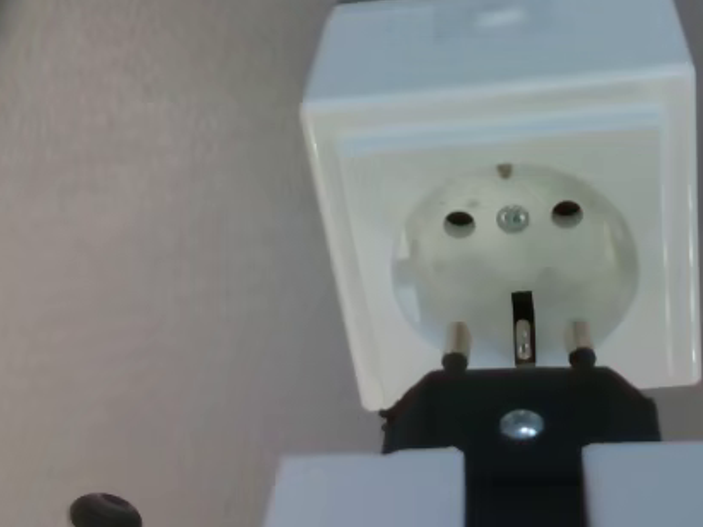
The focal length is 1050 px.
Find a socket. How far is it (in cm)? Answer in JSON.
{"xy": [500, 134], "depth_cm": 15.6}
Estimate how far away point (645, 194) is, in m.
0.162
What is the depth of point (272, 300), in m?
0.231
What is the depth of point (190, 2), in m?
0.197
